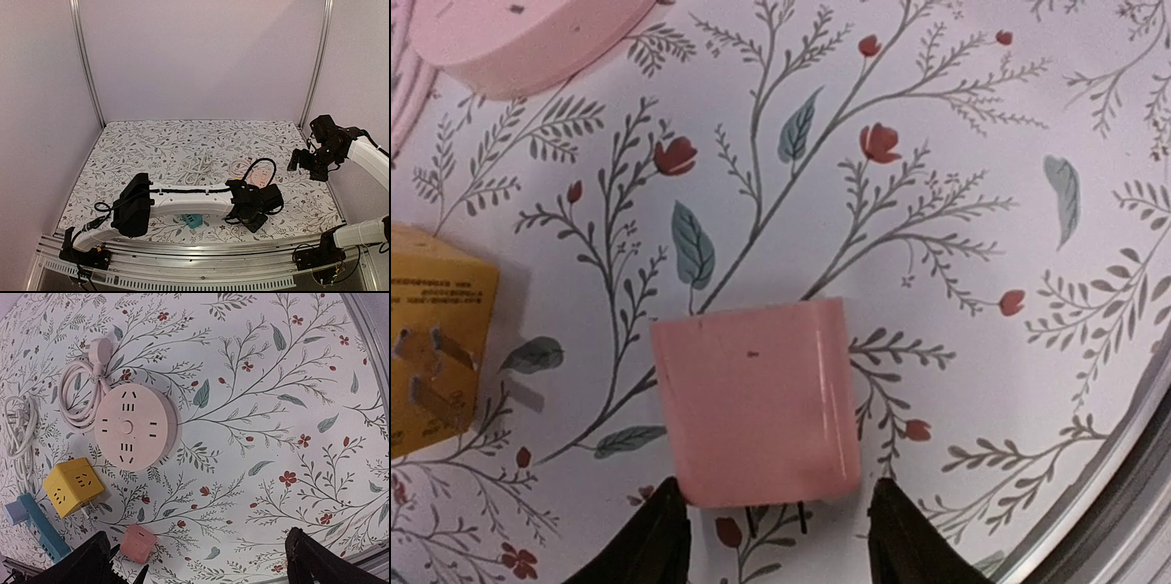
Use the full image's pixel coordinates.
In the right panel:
Does a 1.9 cm opening suffice to grasp the pink plug near column 753, row 402 across its width?
No

From where this photo was taken, how far away is the yellow cube adapter near column 427, row 339? No need to be exact.
8 cm

How much is the distance from the pink plug near column 753, row 402 to the yellow cube adapter near column 427, row 339? No need to be exact.
9 cm

